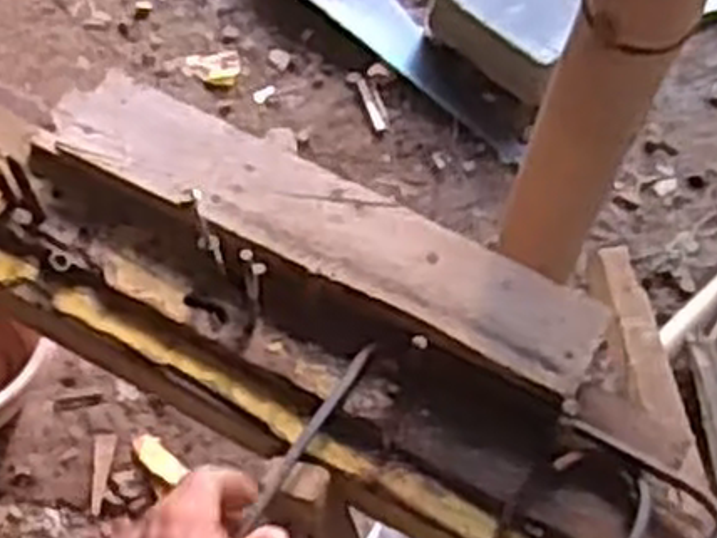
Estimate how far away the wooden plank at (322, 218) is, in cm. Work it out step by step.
Opposite edges: (62, 98), (593, 361)
Actual span ≈ 32.2 cm
Apparent span = √((593 - 62)² + (361 - 98)²) = 593 px
Focal length ≈ 1230 px
Distance = focal length × actual span / apparent span = 1230 × 32.2 / 593 = 66.8 cm
